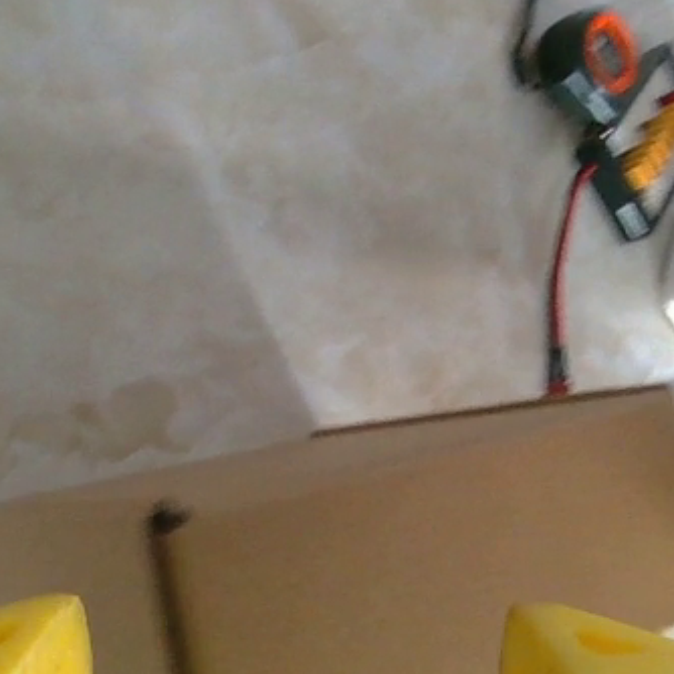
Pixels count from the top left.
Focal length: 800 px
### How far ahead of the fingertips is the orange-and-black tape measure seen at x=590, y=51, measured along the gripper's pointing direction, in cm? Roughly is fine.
39

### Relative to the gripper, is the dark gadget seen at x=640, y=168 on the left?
No.

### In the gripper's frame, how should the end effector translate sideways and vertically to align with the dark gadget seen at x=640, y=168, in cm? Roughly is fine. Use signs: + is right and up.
20, -4

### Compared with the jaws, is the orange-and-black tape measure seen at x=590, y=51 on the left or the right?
right

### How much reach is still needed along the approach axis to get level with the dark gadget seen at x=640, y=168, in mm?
398

